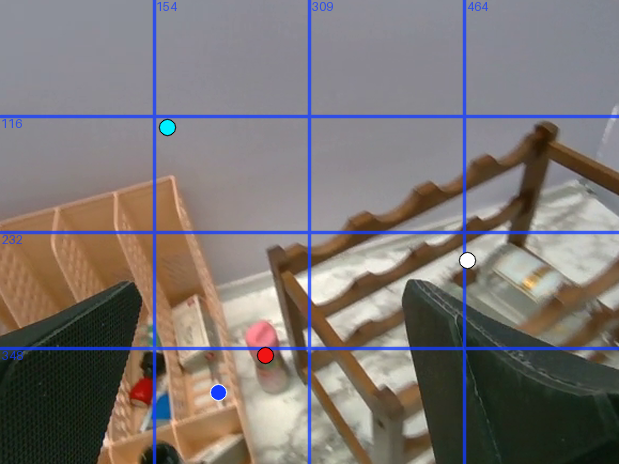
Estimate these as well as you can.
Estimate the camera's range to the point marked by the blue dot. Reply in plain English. The depth is 682 millimeters.
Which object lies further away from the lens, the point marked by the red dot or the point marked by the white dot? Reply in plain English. The farther one is the point marked by the white dot.
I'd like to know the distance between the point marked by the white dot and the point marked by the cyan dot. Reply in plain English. My estimate is 553 millimeters.
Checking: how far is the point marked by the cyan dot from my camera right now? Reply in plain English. 617 millimeters, roughly.
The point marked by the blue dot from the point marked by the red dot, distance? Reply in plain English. It's about 126 millimeters.
